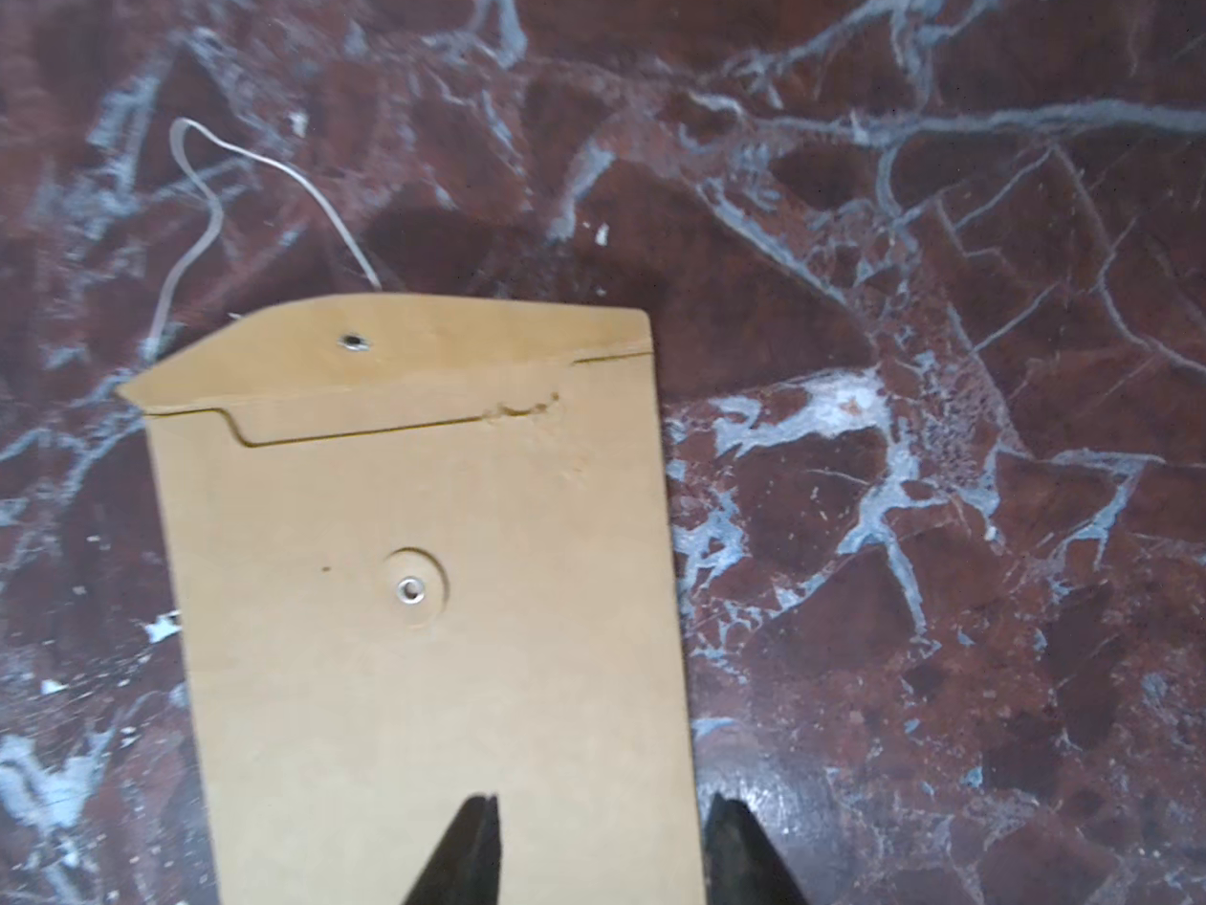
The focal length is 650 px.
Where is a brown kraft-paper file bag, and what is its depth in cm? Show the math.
Pixel: (400, 446)
Endpoints: (190, 694), (680, 645)
Size in the image = sqrt((680 - 190)**2 + (694 - 645)**2) = 492 px
Actual size ~ 17.1 cm
Depth = focal length * actual size / size in the image = 650 * 17.1 / 492 = 22.6 cm
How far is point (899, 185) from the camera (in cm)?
18.7
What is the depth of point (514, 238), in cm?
20.1
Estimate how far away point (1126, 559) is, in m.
0.188
